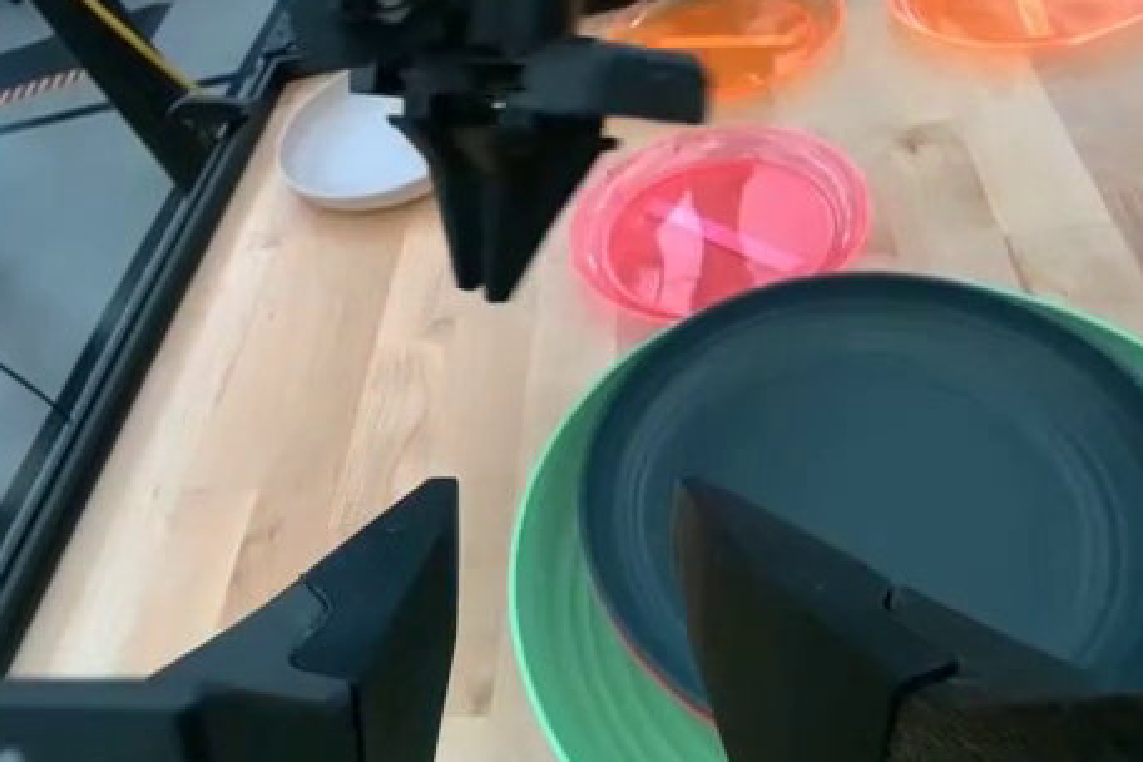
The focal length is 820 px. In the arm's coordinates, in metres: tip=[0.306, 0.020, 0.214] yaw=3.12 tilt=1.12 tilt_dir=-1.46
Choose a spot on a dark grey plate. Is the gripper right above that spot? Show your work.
Dark grey plate: at (916, 505)
Going straight down, the gripper lands: below the picture
Error right in the picture ≈ 0.099 m
Error up in the picture ≈ 0.110 m
Picture right, in the arm's axes = (cos(yaw), sin(yaw)) = (cos(3.12), sin(3.12)) = (-1.000, 0.022)
Picture up, in the arm's axes = (-sin(yaw), cos(yaw)) = (-0.022, -1.000)
Move = error right × picture right + error up × picture up = 0.099 × (-1.000, 0.022) + 0.110 × (-0.022, -1.000) = (-0.101, -0.108) m
New position = tip + move = (0.306, 0.020) + (-0.101, -0.108) = (0.205, -0.088) m
Length of the move = √((-0.101)² + (-0.108)²) = 0.148 m
Lined up (within 0.02 m)? 0.148 ≥ 0.02, so no
